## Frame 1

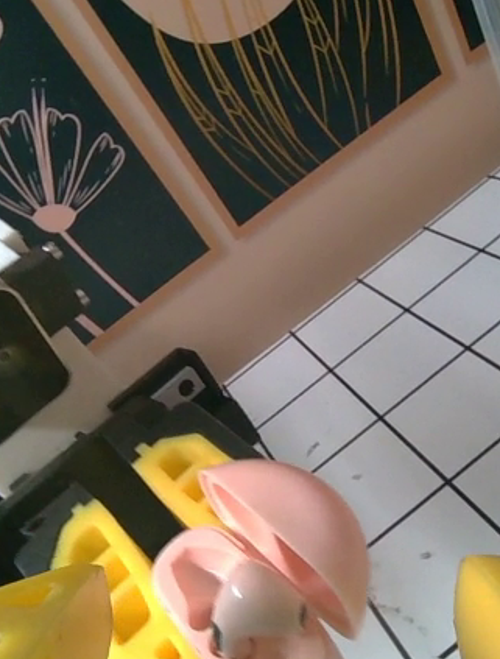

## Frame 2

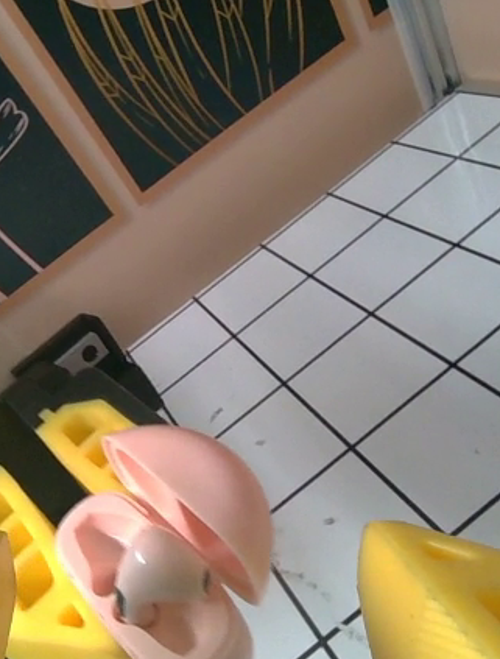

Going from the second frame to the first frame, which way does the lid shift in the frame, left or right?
Right.
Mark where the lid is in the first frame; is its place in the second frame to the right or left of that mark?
Left.
